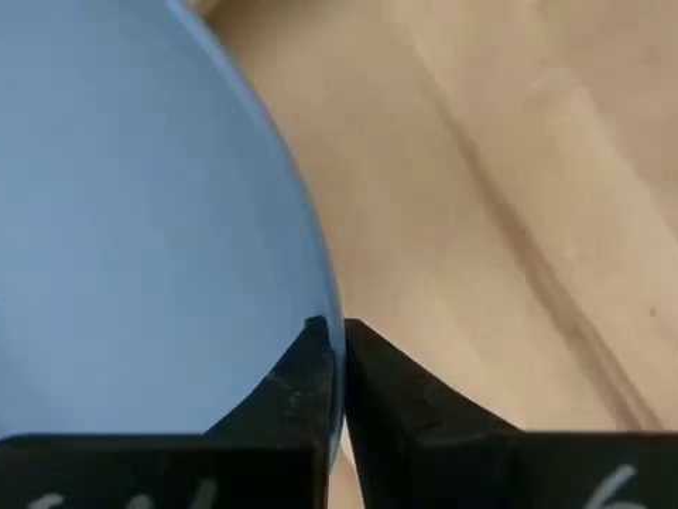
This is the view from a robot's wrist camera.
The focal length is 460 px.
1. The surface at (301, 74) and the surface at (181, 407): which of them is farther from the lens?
surface at (301, 74)
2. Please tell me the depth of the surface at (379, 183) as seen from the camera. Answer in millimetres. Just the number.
220
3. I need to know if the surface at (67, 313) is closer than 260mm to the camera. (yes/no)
Yes
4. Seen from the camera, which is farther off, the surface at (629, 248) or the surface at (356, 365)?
surface at (629, 248)
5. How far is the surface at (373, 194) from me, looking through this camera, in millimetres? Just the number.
223
